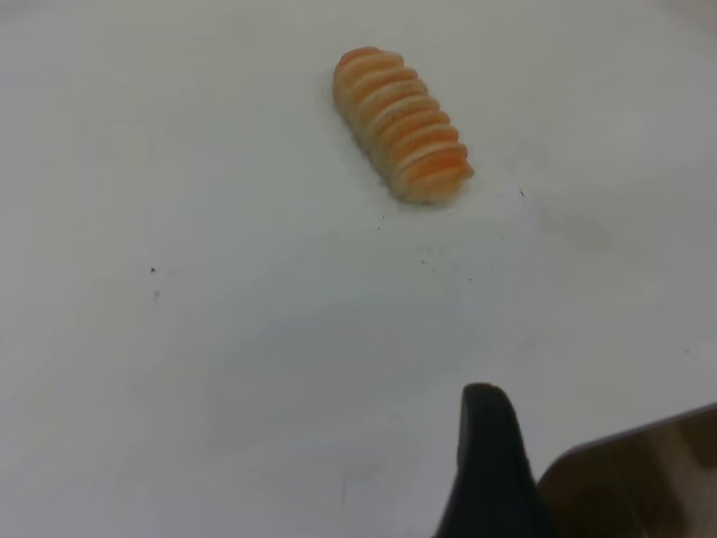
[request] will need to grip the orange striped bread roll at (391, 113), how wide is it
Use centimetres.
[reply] 6.3
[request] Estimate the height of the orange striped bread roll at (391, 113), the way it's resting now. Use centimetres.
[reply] 4.1
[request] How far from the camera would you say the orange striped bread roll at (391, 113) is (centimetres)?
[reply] 49.3
